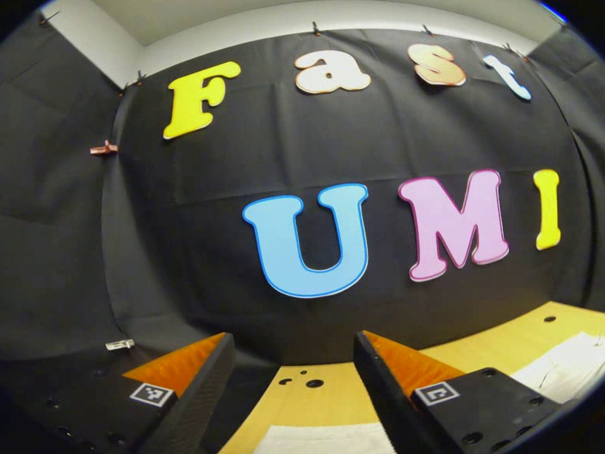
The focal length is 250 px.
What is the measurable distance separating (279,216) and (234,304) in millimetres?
302

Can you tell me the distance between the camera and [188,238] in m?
0.63

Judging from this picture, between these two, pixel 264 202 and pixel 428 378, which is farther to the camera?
pixel 264 202

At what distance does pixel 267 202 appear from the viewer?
60.0 cm

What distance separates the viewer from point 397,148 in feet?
1.85

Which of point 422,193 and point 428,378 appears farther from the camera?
point 422,193

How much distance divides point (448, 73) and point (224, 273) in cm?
96.6

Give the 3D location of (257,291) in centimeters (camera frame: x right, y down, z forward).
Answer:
(-11.8, 19.4, 62.9)

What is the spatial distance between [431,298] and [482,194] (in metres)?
0.35

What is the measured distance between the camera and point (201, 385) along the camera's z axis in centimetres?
7.3

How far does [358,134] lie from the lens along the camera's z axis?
0.57 metres

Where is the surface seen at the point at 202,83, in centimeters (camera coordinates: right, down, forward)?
(-31.5, -52.4, 62.0)

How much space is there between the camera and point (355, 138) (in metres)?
0.57

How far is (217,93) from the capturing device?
611mm

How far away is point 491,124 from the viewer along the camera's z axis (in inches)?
20.19

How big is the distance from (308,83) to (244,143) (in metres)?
0.27

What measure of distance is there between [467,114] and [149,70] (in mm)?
1150

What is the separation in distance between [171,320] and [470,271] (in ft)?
2.88

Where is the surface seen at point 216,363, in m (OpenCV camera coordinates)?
(-0.040, 0.075, 0.097)

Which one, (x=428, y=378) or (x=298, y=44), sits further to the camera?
(x=298, y=44)

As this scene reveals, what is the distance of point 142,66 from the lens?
2.134 feet
